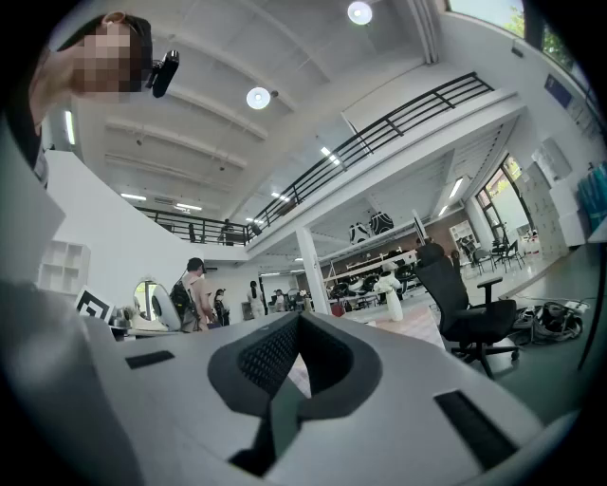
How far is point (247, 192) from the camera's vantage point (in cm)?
530.5

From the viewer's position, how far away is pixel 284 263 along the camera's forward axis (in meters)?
6.011

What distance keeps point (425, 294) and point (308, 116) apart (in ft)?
17.278

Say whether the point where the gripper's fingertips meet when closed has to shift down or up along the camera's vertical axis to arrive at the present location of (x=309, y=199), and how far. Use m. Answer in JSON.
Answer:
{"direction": "up", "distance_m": 0.932}

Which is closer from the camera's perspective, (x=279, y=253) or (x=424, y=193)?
(x=424, y=193)

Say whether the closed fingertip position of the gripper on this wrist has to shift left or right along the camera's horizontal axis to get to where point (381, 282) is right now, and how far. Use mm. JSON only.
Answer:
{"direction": "right", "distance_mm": 478}

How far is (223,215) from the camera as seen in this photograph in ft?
22.508

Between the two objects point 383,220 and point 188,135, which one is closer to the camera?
point 383,220

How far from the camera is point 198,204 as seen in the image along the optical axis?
645.4 centimetres

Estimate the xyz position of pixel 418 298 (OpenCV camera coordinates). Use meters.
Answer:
(2.056, 0.995, 2.013)

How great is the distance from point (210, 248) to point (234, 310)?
243.8 centimetres

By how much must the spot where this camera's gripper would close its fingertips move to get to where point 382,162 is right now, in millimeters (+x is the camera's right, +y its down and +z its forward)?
(1356, -1376, 1921)

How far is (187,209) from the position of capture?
239.65 inches

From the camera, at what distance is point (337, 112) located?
9.952 ft

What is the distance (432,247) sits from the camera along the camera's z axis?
1046 millimetres

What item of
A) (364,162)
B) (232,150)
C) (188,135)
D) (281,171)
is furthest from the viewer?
(281,171)

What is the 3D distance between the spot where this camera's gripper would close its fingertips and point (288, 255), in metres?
5.987

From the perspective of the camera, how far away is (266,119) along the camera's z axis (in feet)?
13.254

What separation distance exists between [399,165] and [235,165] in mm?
5934

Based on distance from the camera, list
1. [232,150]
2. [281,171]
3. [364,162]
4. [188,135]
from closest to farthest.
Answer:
[364,162] → [188,135] → [232,150] → [281,171]

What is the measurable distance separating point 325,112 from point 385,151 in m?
2.401

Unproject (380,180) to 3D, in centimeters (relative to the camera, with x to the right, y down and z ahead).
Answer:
(129.4, -100.3, 207.2)

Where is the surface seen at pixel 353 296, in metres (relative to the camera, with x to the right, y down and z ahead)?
(0.891, 0.946, 2.314)

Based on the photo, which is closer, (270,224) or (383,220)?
(383,220)

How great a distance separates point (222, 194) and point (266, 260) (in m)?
4.240

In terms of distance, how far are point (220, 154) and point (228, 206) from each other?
2.592 m

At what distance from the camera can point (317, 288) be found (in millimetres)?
2722
